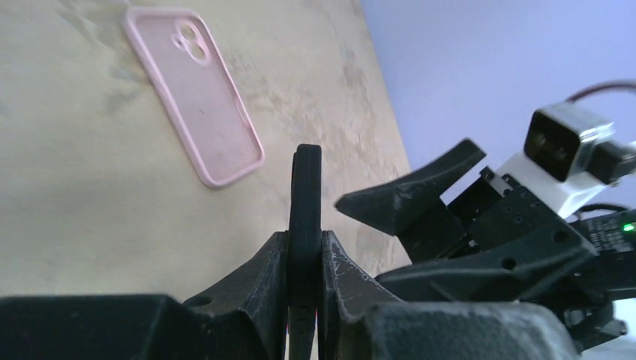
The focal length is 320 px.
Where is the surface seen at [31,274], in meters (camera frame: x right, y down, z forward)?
(-0.157, 0.049, 0.172)

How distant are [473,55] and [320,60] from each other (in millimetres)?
332

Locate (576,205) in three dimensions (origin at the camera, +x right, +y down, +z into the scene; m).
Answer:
(0.174, 0.016, 0.219)

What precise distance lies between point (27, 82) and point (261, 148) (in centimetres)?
18.1

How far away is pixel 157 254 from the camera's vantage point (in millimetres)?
228

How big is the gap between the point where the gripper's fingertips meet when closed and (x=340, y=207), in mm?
92

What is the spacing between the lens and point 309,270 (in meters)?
0.117

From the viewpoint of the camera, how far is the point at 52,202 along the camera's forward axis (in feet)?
0.608

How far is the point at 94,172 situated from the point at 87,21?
0.109 m

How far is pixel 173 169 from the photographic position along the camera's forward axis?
0.828ft

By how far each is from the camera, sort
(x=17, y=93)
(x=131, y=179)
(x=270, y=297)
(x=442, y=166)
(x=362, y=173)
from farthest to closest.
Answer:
(x=362, y=173), (x=442, y=166), (x=131, y=179), (x=17, y=93), (x=270, y=297)

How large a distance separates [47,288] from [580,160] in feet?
1.066

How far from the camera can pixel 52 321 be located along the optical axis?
0.032 m

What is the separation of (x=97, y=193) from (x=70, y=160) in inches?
0.98

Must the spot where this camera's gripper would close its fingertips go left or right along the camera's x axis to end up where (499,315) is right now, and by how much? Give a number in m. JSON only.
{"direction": "right", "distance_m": 0.026}

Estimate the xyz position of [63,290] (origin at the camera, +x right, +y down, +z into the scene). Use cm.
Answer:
(-14.7, 6.1, 18.1)

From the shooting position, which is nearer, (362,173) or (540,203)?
(540,203)

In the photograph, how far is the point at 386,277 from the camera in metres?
0.182

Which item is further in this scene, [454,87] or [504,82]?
[454,87]

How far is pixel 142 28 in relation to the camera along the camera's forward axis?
0.836 ft

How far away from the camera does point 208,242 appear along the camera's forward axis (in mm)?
263

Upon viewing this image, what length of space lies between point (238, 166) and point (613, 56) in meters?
0.623

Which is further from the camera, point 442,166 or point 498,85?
point 498,85

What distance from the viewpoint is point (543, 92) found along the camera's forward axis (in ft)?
1.896

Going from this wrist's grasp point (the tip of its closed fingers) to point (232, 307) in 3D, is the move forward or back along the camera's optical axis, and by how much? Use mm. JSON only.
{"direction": "back", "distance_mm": 82}

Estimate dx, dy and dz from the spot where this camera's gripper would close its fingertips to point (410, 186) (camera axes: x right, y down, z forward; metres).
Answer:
(0.074, -0.023, 0.096)

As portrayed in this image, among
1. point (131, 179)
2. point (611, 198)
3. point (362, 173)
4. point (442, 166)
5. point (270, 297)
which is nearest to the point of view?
point (270, 297)
